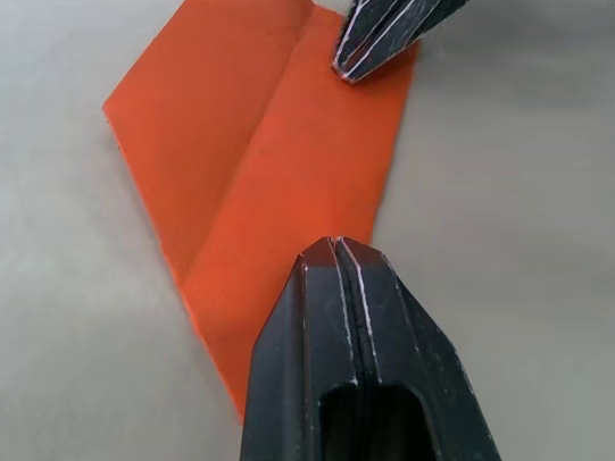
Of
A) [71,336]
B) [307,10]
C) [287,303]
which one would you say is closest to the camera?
[287,303]

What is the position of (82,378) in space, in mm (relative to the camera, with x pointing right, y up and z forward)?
(-48, -32, 94)

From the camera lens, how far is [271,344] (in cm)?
6.5

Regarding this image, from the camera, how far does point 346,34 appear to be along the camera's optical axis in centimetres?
12.2

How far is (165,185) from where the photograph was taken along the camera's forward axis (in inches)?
4.28

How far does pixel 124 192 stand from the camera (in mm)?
113

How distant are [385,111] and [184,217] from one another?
2.62 inches

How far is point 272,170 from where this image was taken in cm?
11.3

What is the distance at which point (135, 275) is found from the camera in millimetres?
103

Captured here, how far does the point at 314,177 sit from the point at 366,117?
0.032m

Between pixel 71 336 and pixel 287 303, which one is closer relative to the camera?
pixel 287 303

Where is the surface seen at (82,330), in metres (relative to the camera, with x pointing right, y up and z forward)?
(-0.050, -0.022, 0.098)

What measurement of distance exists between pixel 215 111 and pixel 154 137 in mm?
18

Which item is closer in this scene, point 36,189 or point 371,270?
point 371,270

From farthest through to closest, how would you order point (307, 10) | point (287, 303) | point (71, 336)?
point (307, 10), point (71, 336), point (287, 303)

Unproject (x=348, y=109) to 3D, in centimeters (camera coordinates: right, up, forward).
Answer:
(1.2, 3.4, 12.6)

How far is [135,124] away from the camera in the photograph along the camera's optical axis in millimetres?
115

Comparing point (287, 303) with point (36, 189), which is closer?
point (287, 303)

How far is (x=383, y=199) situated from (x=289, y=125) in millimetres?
35

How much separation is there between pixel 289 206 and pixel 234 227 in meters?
0.014

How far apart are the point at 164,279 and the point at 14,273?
0.126 feet

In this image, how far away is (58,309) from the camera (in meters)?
0.101

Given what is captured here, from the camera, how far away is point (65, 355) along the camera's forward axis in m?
0.096
